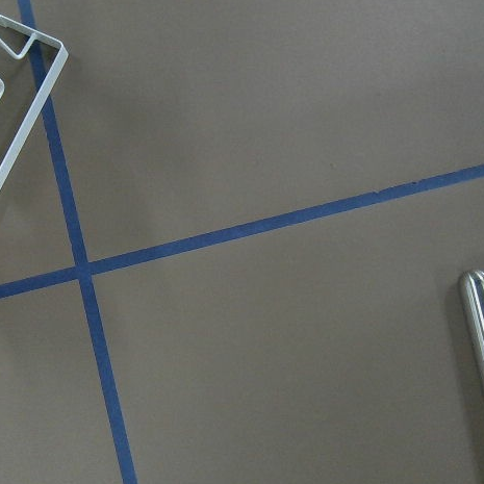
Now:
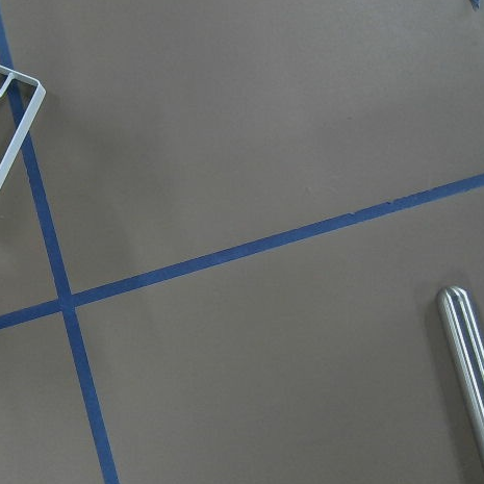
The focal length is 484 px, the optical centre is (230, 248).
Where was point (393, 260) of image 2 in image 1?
[417, 242]
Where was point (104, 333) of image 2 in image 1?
[120, 303]
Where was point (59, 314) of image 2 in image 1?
[76, 282]
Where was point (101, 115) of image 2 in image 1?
[124, 80]
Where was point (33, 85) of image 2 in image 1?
[56, 47]
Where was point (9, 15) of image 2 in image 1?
out of view
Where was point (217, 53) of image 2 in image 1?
[244, 21]
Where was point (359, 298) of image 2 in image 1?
[380, 278]
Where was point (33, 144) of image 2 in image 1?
[54, 108]
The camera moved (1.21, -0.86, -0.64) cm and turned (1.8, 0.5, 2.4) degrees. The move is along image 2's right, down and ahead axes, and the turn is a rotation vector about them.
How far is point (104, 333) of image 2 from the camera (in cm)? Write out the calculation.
Same point in image 1: (120, 303)
Lens distortion: small
With the camera's turn undone = (120, 303) rotated by (-1.8, -0.5, -2.4) degrees = (118, 323)
Disparity in x = 118 - 104 = 14 px
Pixels from centre = 118 - 230 = -112 px
Depth = (focal length * move right - pixels from centre * move ahead) / disparity = (484 * 1.21 - (-112) * (-0.64)) / 14 = (585.64 - 71.68) / 14 = 513.96 / 14 = 36.7 cm
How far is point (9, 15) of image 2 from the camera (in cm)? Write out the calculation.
Same point in image 1: out of view, so can't triangulate
Depth ≈ 40.7 cm
